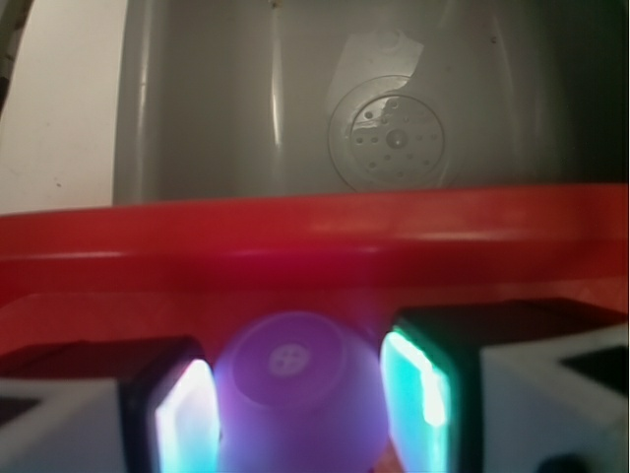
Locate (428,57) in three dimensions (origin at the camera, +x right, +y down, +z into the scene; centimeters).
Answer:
(5.7, -8.0, 13.8)

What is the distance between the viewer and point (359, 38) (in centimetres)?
14.1

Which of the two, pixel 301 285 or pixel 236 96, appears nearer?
pixel 301 285

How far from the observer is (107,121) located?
0.290 ft

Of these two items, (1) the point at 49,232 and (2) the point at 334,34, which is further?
(2) the point at 334,34

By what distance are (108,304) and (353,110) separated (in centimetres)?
11.7

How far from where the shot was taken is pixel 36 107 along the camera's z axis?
9.1cm

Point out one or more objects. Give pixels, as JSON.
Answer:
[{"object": "purple toy", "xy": [294, 389]}]

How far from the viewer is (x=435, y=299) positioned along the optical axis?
0.068m

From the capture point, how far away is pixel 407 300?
6.8 cm

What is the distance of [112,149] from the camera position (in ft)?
0.286

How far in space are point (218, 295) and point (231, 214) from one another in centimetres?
2.2

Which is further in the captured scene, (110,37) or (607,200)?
(110,37)

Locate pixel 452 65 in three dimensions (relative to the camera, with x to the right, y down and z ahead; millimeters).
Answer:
(67, -76, 136)

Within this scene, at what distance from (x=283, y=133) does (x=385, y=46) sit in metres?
0.061

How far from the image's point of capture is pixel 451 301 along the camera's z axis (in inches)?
2.67

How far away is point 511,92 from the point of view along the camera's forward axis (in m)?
0.129

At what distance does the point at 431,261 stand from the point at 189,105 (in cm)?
8.7
